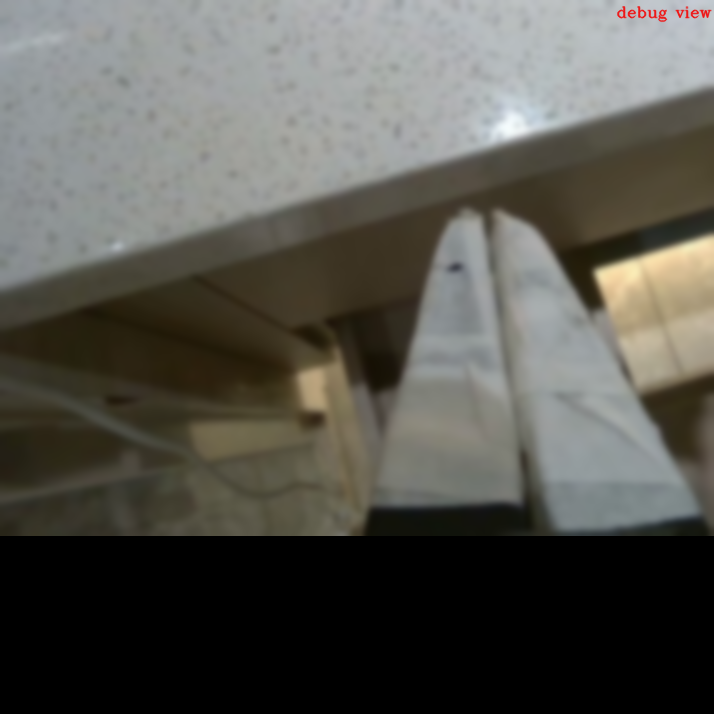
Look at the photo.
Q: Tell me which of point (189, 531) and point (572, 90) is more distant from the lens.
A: point (189, 531)
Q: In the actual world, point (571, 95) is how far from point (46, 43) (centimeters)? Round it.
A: 19
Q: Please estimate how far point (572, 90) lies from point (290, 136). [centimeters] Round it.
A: 10
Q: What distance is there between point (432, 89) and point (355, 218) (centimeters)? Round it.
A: 5
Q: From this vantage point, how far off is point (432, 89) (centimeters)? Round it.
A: 22
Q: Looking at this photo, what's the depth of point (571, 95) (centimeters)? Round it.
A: 21
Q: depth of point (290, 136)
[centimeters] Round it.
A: 22
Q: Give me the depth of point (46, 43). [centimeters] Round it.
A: 24
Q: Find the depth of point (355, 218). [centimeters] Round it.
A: 23
